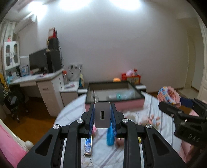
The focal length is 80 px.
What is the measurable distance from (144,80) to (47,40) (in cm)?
202.3

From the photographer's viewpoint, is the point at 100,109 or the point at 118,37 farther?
the point at 118,37

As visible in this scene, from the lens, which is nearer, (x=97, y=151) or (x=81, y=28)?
(x=97, y=151)

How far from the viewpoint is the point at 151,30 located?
116.1 cm

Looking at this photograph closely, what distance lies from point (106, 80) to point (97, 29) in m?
0.968

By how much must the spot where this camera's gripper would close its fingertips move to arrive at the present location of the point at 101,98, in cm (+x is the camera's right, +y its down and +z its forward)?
(0.1, 4.0, 30.5)

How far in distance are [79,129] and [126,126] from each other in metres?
0.045

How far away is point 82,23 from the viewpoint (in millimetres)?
1086

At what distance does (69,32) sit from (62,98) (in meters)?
1.165

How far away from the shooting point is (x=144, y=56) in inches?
54.47

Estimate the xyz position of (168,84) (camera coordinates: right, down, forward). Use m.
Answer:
(1.914, -0.012, 1.694)

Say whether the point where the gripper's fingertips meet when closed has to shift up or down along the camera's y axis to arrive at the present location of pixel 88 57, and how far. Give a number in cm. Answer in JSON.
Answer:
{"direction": "up", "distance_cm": 51.9}

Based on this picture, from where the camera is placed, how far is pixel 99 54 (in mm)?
1337

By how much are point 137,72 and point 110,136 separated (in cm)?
154.0

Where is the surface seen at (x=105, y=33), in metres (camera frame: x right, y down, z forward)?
(0.070, -0.913, 1.190)

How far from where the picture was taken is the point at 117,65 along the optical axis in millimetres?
1435

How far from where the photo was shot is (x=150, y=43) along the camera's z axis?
128.2cm

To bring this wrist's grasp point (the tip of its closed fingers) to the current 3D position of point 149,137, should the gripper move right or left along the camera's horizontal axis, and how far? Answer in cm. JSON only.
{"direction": "right", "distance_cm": 4.1}

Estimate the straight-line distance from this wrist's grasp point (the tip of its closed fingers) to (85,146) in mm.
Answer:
157

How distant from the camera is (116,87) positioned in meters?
0.537

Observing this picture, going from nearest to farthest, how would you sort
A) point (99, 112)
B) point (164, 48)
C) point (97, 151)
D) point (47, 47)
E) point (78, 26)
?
1. point (99, 112)
2. point (97, 151)
3. point (47, 47)
4. point (78, 26)
5. point (164, 48)

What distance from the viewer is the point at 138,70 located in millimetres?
1493

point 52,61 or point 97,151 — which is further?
point 52,61

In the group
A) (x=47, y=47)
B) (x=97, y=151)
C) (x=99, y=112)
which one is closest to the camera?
(x=99, y=112)

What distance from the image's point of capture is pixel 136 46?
4.273ft

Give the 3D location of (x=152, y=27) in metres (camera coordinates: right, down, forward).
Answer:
(1.120, -1.267, 1.125)

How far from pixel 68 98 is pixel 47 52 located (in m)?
0.822
